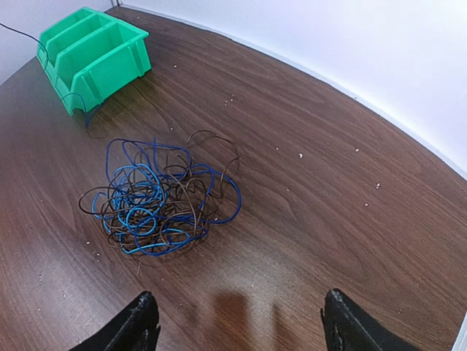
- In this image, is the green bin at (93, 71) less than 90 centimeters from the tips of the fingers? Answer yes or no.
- Yes
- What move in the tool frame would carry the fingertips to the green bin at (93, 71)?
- 22.7 centimeters left, then 10.6 centimeters up, then 29.2 centimeters forward
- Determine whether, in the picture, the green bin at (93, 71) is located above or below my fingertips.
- Above
